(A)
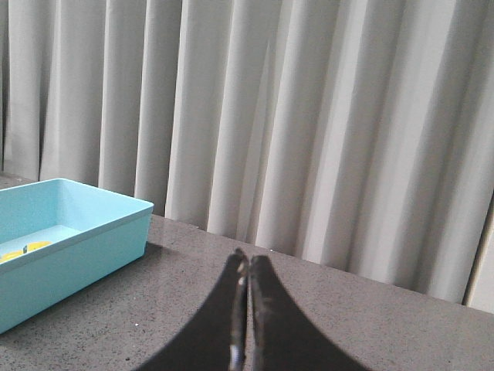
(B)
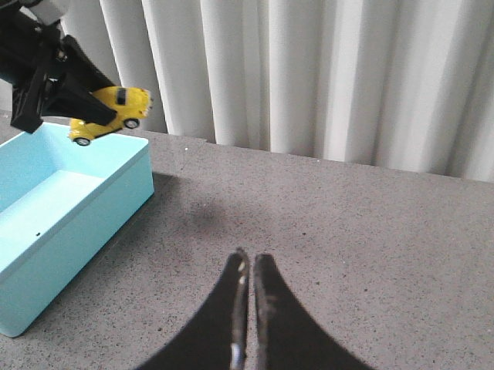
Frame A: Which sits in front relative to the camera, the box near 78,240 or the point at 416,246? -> the box near 78,240
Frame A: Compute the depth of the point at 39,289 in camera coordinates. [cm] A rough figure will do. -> 50 centimetres
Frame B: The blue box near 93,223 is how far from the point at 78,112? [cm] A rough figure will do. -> 19 centimetres
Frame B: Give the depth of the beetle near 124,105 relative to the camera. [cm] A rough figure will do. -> 43 centimetres
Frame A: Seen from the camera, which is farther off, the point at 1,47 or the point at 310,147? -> the point at 1,47
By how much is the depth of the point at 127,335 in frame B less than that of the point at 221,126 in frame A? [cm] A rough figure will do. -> 38 centimetres
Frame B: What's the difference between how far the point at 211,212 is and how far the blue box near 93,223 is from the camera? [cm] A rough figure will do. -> 9 centimetres
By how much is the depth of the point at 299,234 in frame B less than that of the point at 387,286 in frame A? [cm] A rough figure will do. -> 16 centimetres
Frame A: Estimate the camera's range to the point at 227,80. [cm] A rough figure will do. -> 79 centimetres
